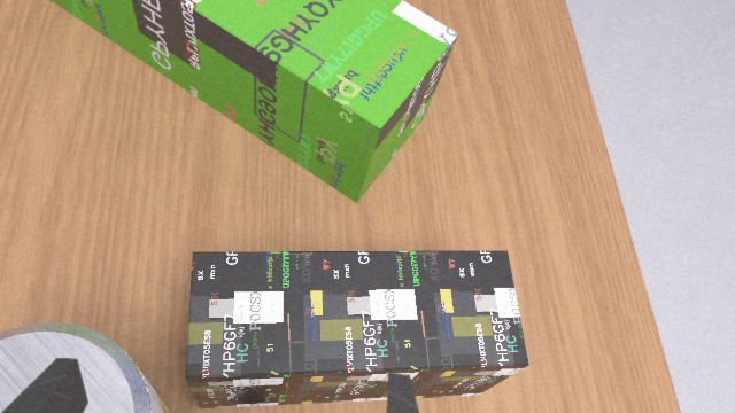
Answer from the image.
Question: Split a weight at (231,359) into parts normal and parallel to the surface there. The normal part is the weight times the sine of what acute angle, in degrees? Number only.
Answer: 90

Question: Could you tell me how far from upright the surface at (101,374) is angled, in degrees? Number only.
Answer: 90

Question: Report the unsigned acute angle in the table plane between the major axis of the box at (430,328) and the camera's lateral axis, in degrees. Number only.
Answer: 4

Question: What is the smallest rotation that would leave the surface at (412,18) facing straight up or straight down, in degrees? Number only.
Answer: 0

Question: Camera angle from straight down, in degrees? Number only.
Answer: 29

